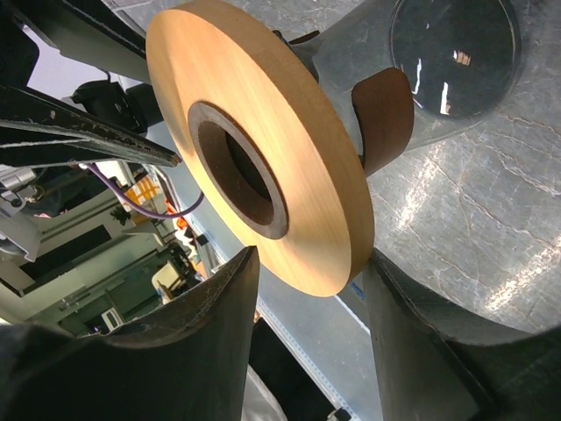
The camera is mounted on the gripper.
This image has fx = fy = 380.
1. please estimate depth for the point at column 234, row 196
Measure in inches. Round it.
Close to 7 in.
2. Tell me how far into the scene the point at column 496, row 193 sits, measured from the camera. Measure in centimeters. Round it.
About 22 cm.
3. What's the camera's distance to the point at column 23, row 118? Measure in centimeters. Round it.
The depth is 14 cm.
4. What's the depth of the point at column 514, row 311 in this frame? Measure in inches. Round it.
10 in or so.
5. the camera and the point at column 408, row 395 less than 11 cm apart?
Yes
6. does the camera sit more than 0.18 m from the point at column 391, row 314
No
